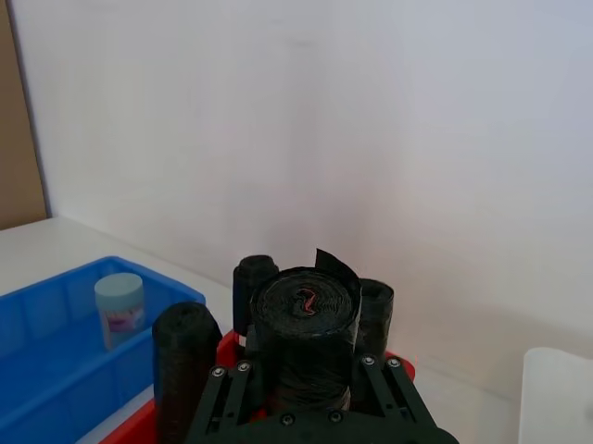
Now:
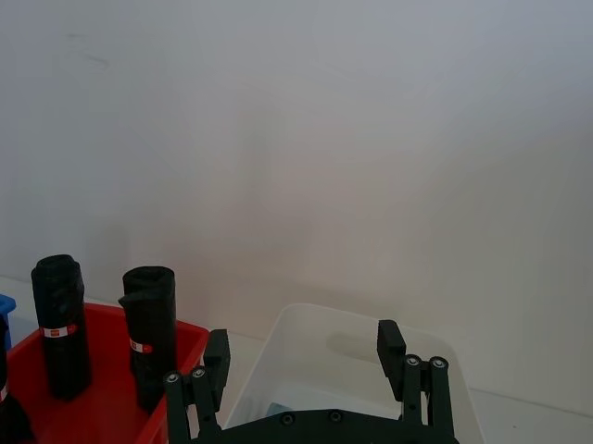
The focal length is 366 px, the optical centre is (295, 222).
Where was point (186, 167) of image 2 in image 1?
[389, 162]
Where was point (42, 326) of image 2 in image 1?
[236, 331]
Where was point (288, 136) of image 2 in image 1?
[541, 120]
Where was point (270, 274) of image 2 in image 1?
[484, 300]
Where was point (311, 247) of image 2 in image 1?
[555, 272]
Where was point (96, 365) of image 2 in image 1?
hidden
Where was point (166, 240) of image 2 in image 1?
[353, 246]
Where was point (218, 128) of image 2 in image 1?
[437, 113]
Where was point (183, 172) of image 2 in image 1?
[385, 168]
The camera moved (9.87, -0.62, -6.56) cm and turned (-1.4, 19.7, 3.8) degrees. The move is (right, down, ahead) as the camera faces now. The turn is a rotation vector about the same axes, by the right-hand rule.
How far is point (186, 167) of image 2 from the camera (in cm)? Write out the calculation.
Match in image 1: (389, 162)
Lens distortion: small
Corrected for the turn = (389, 162) rotated by (1.4, -19.7, -3.8) degrees = (257, 153)
Shift in x = 257 - 186 = 71 px
Pixels from centre = 257 - 295 = -38 px
Depth = (focal length * move right - pixels from centre * move ahead) / shift = (366 * 9.87 - (-38) * (-6.56)) / 71 = (3612.42 - 249.28) / 71 = 3363.14 / 71 = 47.4 cm
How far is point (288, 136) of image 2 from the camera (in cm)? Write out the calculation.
Match in image 1: (541, 120)
Lens distortion: small
Corrected for the turn = (541, 120) rotated by (1.4, -19.7, -3.8) degrees = (383, 115)
Shift in x = 383 - 288 = 95 px
Pixels from centre = 383 - 295 = 88 px
Depth = (focal length * move right - pixels from centre * move ahead) / shift = (366 * 9.87 - 88 * (-6.56)) / 95 = (3612.42 - (-577.28)) / 95 = 4189.7 / 95 = 44.1 cm
